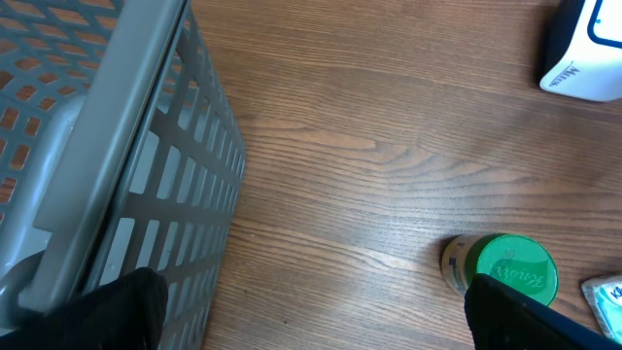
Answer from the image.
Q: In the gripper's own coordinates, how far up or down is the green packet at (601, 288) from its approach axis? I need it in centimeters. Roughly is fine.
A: Down: 16 centimeters.
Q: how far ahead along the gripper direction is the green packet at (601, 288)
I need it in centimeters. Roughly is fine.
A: Approximately 16 centimeters.
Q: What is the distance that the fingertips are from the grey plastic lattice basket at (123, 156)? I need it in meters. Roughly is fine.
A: Roughly 0.06 meters.
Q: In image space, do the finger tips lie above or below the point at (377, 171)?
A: Below.
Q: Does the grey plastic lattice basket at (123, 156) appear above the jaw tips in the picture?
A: Yes.
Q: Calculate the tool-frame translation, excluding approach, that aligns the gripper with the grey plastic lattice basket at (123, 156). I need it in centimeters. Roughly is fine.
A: Left: 5 centimeters, then up: 4 centimeters.
